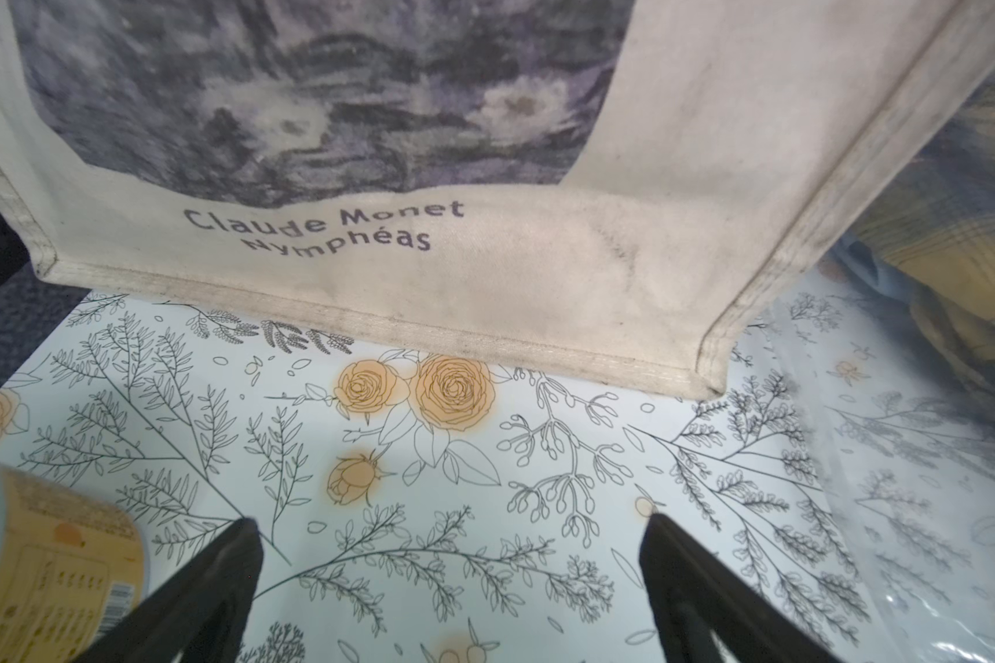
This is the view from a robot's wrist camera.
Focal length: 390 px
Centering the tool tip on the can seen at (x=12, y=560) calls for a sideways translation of 0.105 m to the left.
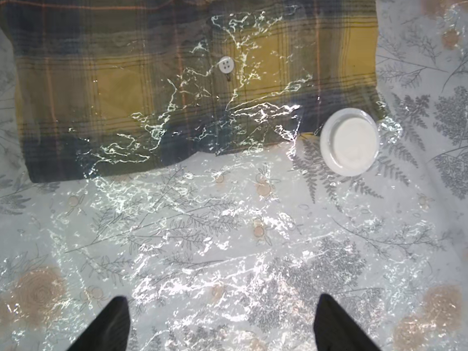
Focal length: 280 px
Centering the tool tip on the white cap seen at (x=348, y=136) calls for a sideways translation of 0.106 m to the right.
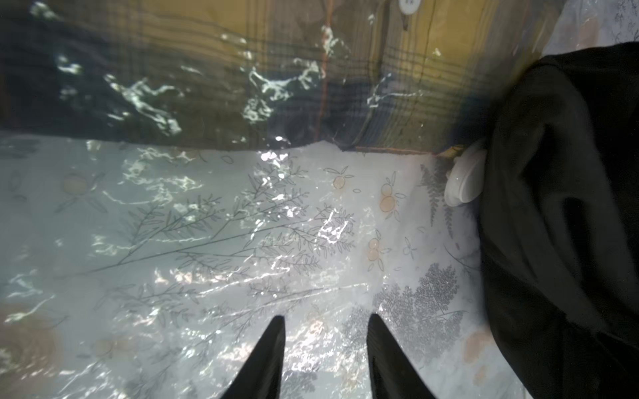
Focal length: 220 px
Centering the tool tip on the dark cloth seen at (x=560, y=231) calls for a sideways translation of 0.136 m to the right.
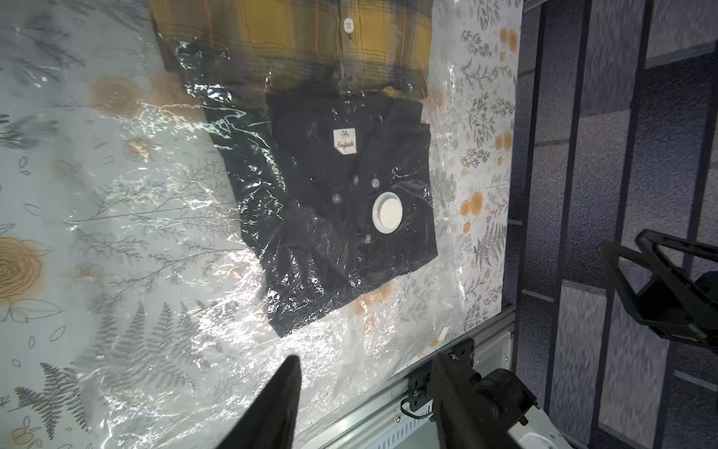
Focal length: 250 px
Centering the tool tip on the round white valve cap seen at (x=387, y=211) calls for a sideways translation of 0.034 m to the right.
